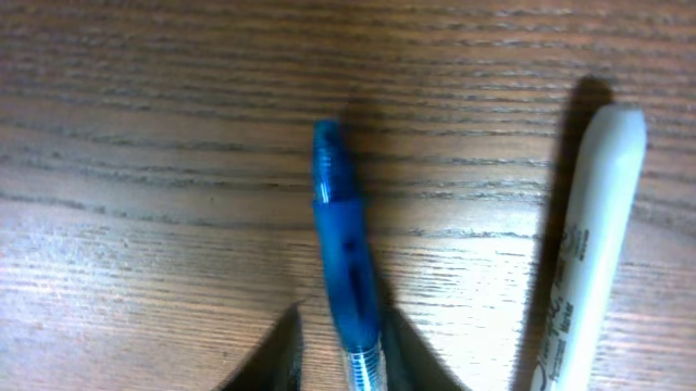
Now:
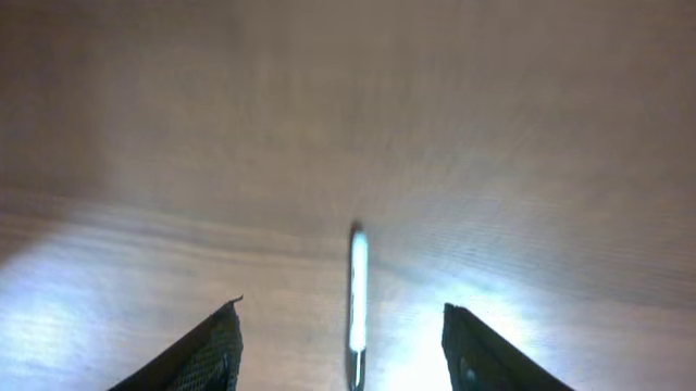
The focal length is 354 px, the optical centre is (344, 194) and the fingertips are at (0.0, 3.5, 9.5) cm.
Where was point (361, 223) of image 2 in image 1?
[610, 91]
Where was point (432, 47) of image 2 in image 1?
out of view
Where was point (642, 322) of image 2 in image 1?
out of view
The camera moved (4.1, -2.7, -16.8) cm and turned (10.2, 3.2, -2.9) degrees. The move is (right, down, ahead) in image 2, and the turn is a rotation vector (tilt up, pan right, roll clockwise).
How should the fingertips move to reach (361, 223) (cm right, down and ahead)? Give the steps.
Same point in image 1: (610, 91)
Lens distortion: small
With the camera's turn undone = (610, 91) rotated by (-10.2, -3.2, 2.9) degrees = (576, 171)
Shift in x = 576 - 361 = 215 px
Pixels from centre = 576 - 344 = 232 px
Depth = (focal length × move right - pixels from centre × move ahead) / shift = (354 × 4.1 - 232 × (-16.8)) / 215 = (1451.4 - (-3897.6)) / 215 = 5349 / 215 = 24.9 cm
Right of the camera = (x - centre x) × depth / focal length = (361 - 344) × 24.9 / 354 = 1.2 cm
Down from the camera = (y - centre y) × depth / focal length = (223 - 194) × 24.9 / 354 = 2.0 cm
From the fingertips = (right, down, depth) - fingertips = (1.2, 2.0, 24.9) - (0.0, 3.5, 9.5) = (1.2, -1.5, 15.4) cm
Between the fingers? no
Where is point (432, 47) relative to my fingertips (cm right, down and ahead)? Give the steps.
Same point in image 1: out of view, so can't triangulate
Estimated depth ≈ 22.3 cm
Right of the camera = (x - centre x) × depth / focal length = (432 - 344) × 22.3 / 354 = 5.5 cm
Down from the camera = (y - centre y) × depth / focal length = (47 - 194) × 22.3 / 354 = -9.3 cm
From the fingertips = (right, down, depth) - fingertips = (5.5, -9.3, 22.3) - (0.0, 3.5, 9.5) = (5.5, -12.8, 12.8) cm
Between the fingers? no
